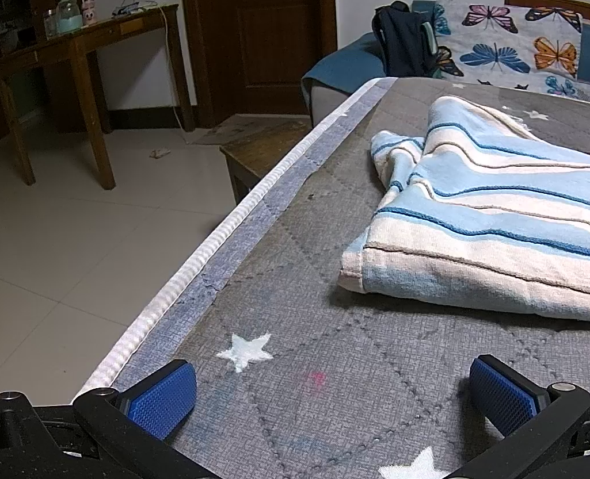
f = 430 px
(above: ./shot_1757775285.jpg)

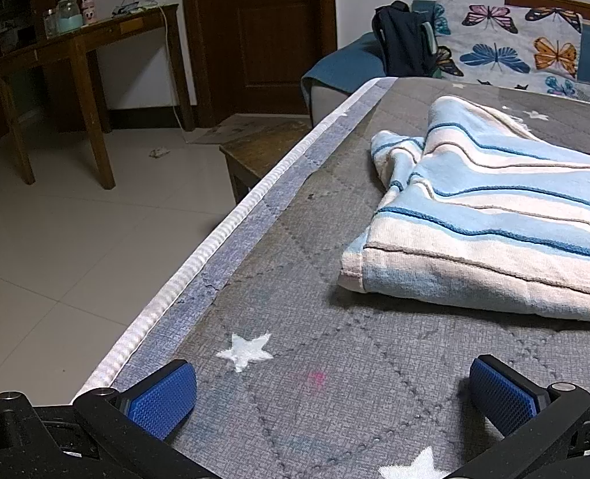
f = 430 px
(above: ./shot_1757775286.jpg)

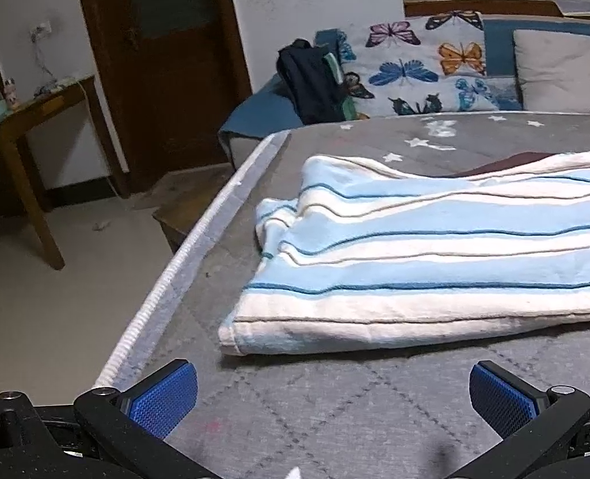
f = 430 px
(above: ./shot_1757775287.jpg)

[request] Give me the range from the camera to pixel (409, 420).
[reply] 17.8 cm.
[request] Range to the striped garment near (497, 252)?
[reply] 21.9 cm.
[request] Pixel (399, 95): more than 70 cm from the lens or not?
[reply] Yes.
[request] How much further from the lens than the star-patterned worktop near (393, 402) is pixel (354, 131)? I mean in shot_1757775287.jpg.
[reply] 34.4 cm.
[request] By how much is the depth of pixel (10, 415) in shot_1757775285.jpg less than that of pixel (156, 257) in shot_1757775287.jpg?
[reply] 164.0 cm.
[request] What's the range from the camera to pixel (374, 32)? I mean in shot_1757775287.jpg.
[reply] 160.5 cm.
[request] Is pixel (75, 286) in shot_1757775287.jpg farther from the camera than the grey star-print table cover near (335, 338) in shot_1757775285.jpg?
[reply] Yes.
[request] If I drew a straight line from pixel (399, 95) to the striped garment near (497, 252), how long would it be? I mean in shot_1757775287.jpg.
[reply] 157.4 cm.
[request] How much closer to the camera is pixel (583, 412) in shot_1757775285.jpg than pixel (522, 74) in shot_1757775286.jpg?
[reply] 137.2 cm.
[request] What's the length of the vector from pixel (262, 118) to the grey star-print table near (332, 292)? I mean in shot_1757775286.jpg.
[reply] 230.2 cm.
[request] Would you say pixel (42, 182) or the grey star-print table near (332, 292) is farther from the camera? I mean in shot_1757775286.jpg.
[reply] Pixel (42, 182).
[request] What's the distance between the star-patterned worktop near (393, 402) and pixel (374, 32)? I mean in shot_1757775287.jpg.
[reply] 171.1 cm.
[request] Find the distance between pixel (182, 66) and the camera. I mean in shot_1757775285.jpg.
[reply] 223.2 cm.
